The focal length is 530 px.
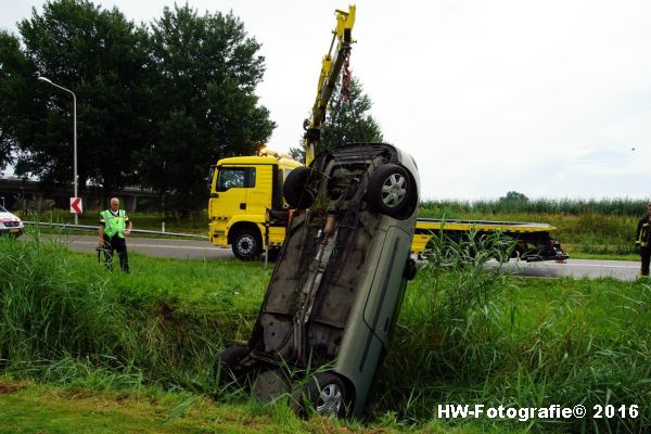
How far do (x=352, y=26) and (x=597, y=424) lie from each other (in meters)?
9.22

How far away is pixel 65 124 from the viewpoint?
28297 mm

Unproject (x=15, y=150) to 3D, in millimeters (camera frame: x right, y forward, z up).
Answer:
(-22081, 37656, 4756)

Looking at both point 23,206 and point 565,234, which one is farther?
point 565,234

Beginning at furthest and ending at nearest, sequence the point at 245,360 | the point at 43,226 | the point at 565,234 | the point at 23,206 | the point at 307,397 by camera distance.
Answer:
the point at 565,234 > the point at 23,206 > the point at 43,226 > the point at 245,360 > the point at 307,397

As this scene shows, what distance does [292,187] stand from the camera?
18.6 ft

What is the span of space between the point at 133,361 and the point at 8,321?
128 cm

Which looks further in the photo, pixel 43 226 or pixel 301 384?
pixel 43 226

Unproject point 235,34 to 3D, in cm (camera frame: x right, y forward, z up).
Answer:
(-516, 3044, 1053)

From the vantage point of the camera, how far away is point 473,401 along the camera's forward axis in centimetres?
454

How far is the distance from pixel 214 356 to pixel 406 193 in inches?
111

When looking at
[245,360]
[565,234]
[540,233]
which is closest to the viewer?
[245,360]

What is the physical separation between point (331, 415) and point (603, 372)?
2206 mm

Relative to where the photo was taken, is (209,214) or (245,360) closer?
(245,360)

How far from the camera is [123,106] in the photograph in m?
29.6

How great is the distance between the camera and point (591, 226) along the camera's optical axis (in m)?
24.1

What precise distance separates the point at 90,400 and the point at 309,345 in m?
1.73

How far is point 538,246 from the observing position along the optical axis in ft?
39.7

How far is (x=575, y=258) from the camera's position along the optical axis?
17.4 meters

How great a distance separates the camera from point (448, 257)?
5.74m

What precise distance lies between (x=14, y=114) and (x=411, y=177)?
3084 cm

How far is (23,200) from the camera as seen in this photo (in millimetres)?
7941

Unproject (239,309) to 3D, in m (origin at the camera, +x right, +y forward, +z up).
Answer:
(-1.05, 6.41, -1.13)
